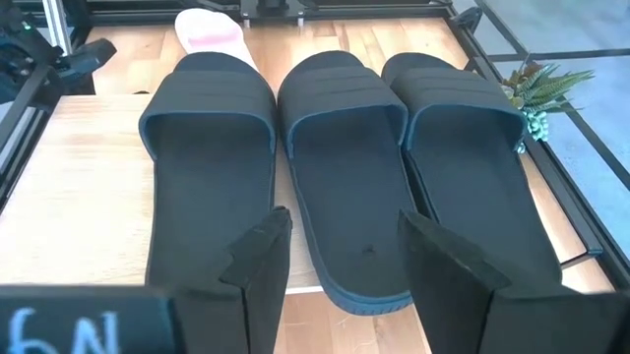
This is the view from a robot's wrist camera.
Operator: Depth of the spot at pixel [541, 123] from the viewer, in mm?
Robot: 429
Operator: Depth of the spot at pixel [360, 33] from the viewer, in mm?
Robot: 630
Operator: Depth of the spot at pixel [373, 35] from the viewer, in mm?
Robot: 629
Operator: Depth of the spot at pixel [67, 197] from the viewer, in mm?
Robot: 244
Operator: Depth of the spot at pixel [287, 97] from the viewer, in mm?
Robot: 255
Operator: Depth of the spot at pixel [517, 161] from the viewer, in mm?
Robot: 246
